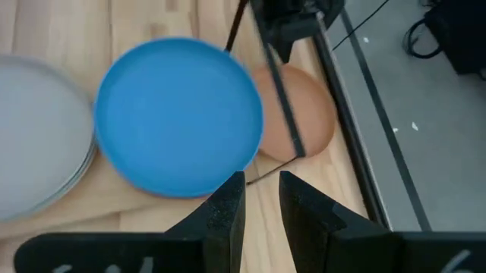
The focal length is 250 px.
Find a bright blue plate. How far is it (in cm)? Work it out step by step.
Position in the image: (178, 117)
Edges: (94, 117), (262, 117)
Span in the image = 262 − 94 = 168 px
Physical span ≈ 19.7 cm
Depth = focal length × physical span / span in the image = 250 × 19.7 / 168 = 29.3 cm
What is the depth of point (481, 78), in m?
2.001
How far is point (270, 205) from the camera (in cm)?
38.7
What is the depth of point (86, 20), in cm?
41.7
